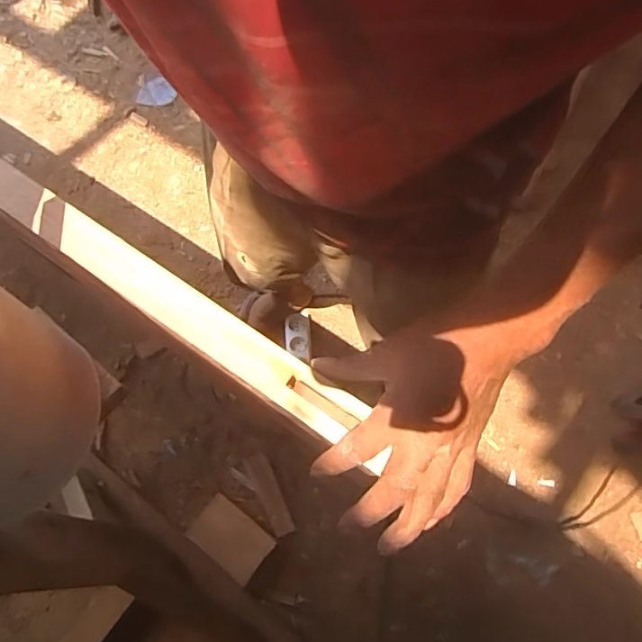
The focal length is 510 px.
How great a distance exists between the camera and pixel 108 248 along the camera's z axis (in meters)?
0.423

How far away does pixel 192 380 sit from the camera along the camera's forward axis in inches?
48.36

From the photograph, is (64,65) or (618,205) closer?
(618,205)

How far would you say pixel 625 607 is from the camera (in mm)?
1110

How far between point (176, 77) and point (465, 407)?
0.276 m

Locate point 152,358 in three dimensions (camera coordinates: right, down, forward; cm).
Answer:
(-41.2, 9.3, 124.2)

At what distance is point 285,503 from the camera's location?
1100 millimetres

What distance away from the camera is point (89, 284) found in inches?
47.19

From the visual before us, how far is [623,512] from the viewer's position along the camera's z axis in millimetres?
1139

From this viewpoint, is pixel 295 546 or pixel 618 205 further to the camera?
pixel 295 546

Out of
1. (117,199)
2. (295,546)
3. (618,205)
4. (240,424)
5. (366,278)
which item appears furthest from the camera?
(117,199)

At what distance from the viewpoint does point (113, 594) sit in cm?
98.4

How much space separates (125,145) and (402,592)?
1380mm

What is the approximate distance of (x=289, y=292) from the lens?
126.3 cm

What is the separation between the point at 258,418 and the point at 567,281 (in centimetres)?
95.3

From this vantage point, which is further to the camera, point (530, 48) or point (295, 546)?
point (295, 546)

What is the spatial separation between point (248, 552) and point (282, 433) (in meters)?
0.264

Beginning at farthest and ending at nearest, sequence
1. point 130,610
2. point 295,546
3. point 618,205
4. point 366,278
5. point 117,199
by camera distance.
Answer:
1. point 117,199
2. point 295,546
3. point 130,610
4. point 366,278
5. point 618,205

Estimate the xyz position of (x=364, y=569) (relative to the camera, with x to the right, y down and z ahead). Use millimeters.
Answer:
(88, 512, 1052)

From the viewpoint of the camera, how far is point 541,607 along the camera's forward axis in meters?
1.202

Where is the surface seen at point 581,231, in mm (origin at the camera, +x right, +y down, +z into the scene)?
(159, -54, 321)

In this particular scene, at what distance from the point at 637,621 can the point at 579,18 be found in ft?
4.149

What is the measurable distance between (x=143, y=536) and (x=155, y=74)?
4.362ft
